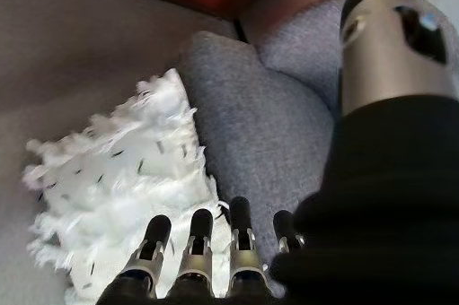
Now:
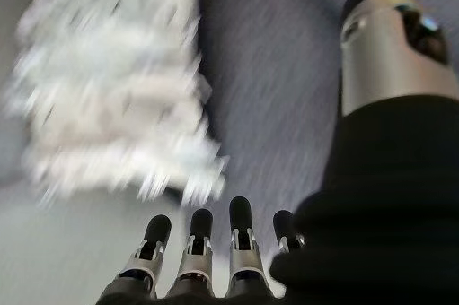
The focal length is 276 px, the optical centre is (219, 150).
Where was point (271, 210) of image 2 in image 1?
hidden
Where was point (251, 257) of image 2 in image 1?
on the gripper
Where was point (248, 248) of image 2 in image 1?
on the gripper
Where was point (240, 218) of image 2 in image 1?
on the gripper
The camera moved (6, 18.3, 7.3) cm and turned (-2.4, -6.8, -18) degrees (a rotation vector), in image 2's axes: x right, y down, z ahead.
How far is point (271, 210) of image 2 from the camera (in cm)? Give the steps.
In image 1: hidden, so can't triangulate
Depth by eye ≈ 42.5 cm
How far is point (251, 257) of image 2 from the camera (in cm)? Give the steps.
In image 1: it moves with the camera, so can't triangulate
Depth by eye ≈ 10.4 cm
